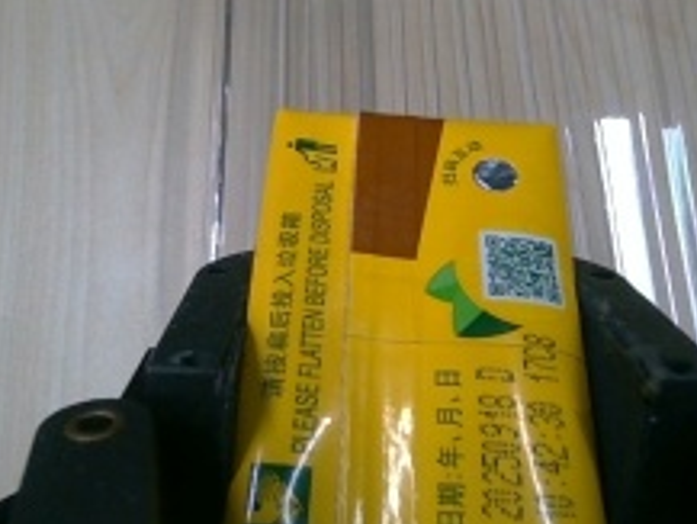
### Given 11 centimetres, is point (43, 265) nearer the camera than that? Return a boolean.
false

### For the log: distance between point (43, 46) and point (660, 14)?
20.8 centimetres

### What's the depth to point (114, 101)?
22.9 centimetres

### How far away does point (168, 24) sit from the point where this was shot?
23.7 centimetres

